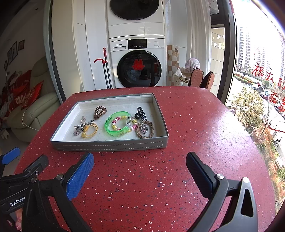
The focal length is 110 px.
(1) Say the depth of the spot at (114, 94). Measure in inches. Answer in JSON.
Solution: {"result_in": 18.6}
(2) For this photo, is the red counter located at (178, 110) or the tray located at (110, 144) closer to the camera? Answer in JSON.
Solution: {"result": "tray"}
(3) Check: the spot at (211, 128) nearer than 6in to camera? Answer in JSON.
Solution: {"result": false}
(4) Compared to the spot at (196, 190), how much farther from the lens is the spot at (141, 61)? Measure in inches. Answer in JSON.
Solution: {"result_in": 35.2}
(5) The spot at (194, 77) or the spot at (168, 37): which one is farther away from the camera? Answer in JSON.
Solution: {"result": "spot at (168, 37)"}
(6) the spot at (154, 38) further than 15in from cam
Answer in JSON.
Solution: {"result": true}
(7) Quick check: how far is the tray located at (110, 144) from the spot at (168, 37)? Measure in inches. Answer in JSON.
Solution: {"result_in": 53.5}
